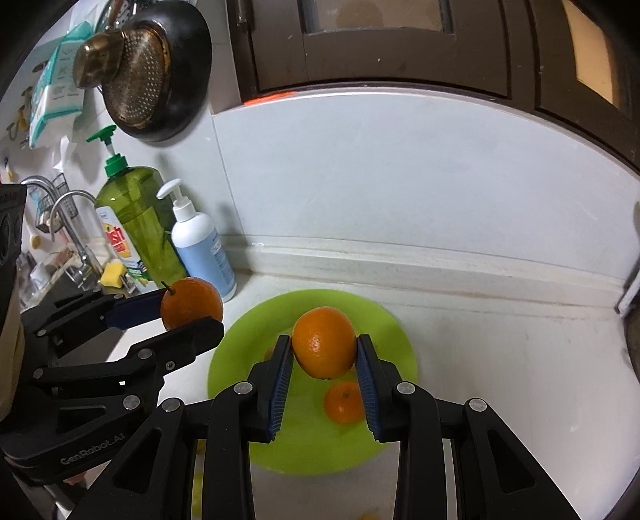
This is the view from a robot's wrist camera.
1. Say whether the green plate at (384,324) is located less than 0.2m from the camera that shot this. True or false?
False
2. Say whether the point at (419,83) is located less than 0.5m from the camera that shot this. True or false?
True
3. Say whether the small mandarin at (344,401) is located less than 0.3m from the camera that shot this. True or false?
True
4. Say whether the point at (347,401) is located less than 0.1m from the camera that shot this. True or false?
False
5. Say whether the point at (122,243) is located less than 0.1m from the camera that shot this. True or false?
False
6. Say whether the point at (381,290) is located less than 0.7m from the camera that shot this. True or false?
True
